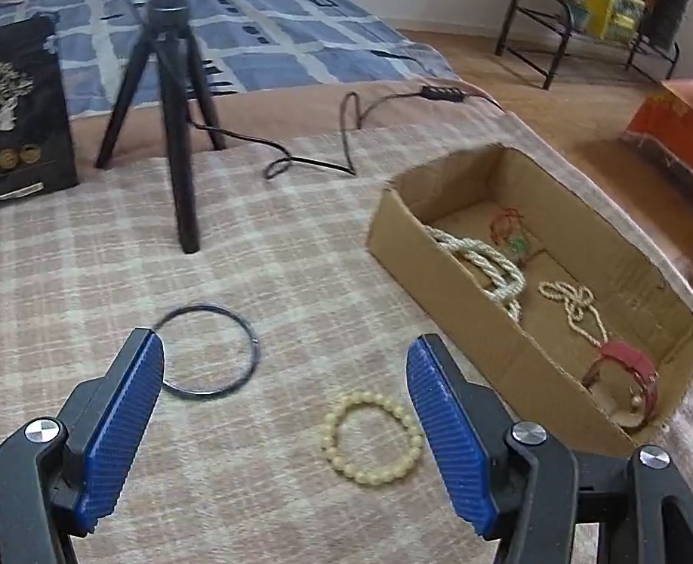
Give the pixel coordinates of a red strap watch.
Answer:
[627, 374]

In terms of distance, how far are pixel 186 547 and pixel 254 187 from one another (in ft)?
0.945

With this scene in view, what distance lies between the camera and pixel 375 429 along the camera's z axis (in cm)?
27.0

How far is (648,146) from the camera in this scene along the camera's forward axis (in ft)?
4.745

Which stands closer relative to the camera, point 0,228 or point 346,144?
point 0,228

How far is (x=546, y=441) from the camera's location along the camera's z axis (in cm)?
7.8

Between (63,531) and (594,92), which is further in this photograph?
(594,92)

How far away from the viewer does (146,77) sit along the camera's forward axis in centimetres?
51.5

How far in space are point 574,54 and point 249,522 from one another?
2.738 metres

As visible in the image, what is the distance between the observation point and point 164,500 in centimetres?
21.3

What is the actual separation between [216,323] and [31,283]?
137 millimetres

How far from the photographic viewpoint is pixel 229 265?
0.327 m

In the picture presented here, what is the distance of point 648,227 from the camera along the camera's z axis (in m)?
1.156

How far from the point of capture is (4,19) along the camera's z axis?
1.916 ft

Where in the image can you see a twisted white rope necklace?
[488, 264]

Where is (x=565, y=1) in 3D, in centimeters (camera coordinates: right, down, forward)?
(91.6, -105.0, 145.0)

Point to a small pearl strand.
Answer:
(578, 307)

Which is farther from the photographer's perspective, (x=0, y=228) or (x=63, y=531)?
(x=0, y=228)

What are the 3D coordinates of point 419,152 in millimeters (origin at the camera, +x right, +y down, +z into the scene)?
(80, -135, 479)

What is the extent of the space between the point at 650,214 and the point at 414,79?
103.4 centimetres
